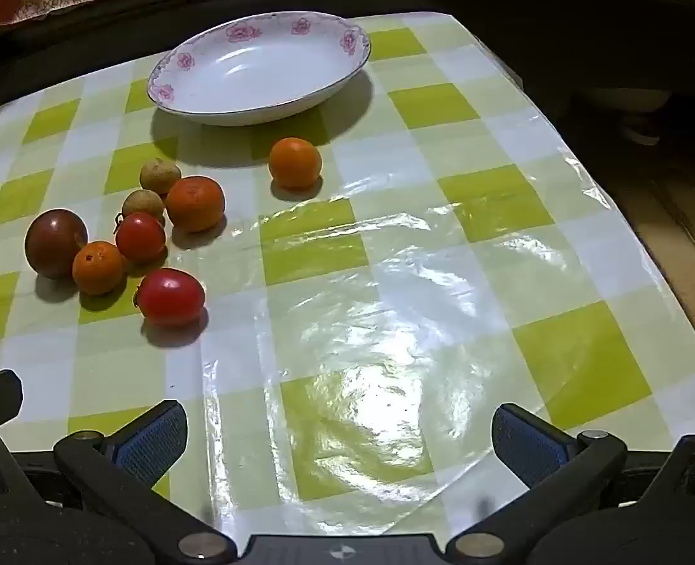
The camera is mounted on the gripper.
Can you tell how far the spot at pixel <506, 188> is from the camera? No need to be exact.

11 inches

Let me know whether the spot at pixel <422, 379> is farther from the camera than 20 inches. Reply YES or NO.

NO

Checking: how far is the spot at pixel <9, 314> from my camera right now? No need to be exact.

9 inches

What's the distance to the spot at pixel <230, 229> from the camera position? No need to be exact.

11 inches

Is the spot at pixel <217, 157> or is the spot at pixel <254, 305> the farther one from the camera?

The spot at pixel <217, 157>

